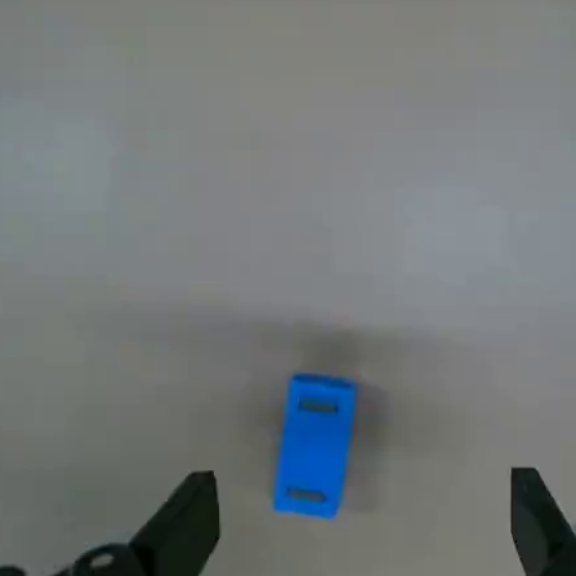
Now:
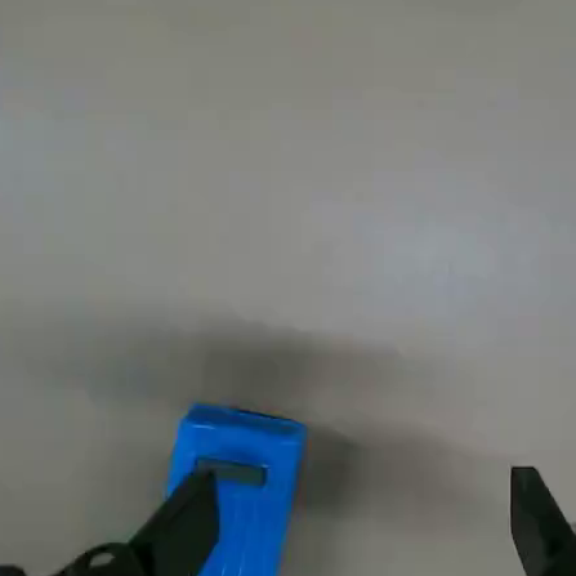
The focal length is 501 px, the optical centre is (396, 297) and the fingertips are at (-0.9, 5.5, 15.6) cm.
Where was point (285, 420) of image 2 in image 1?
[348, 380]
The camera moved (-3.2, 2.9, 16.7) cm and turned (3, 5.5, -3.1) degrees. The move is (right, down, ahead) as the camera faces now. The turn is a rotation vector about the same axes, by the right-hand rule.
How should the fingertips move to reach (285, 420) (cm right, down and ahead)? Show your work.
Match in image 1: (348, 380)
Lens distortion: small, but the shift is too small to rely on once the turn is undone
Depth by eye: about 23.4 cm
Right of the camera = (x - centre x) * depth / focal length = (285 - 396) * 23.4 / 501 = -5.2 cm
Down from the camera = (y - centre y) * depth / focal length = (420 - 297) * 23.4 / 501 = 5.7 cm
Offset = (right, down, depth) - fingertips = (-5.2, 5.7, 23.4) - (-0.9, 5.5, 15.6) = (-4.3, 0.2, 7.8) cm
If I closed now, would that point be between the fingertips? no
